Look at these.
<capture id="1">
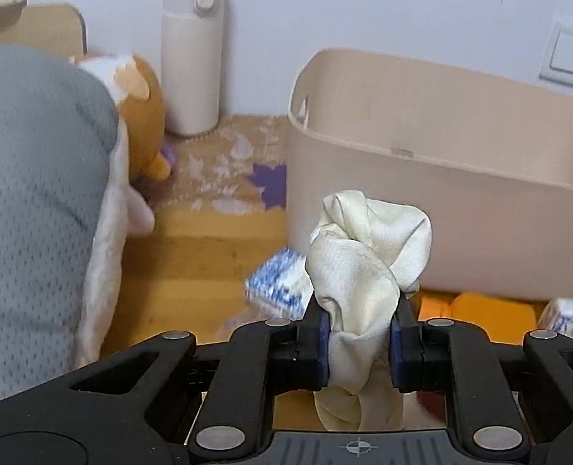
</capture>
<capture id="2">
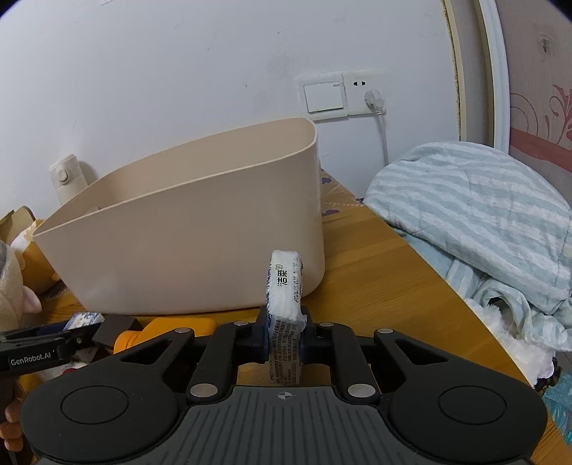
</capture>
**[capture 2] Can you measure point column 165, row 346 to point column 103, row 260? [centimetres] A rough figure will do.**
14 centimetres

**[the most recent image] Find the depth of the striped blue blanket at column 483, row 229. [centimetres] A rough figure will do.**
24 centimetres

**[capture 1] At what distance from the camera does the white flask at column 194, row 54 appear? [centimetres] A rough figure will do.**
45 centimetres

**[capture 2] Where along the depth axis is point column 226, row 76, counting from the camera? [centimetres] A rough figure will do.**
38 centimetres

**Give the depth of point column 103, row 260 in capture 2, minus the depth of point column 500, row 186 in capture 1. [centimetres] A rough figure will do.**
-9 centimetres

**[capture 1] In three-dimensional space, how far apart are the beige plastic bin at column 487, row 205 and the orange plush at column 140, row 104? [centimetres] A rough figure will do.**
28 centimetres

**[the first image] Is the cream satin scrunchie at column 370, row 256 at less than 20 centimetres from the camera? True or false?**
true

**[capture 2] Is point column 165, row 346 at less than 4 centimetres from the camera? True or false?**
false

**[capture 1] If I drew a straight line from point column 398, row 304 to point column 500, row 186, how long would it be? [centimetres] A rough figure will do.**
18 centimetres

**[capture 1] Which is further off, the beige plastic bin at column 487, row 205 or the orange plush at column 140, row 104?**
the orange plush

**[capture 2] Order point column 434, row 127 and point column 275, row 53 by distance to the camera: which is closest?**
point column 275, row 53

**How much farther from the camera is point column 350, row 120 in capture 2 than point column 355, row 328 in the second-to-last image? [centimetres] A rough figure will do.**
34 centimetres

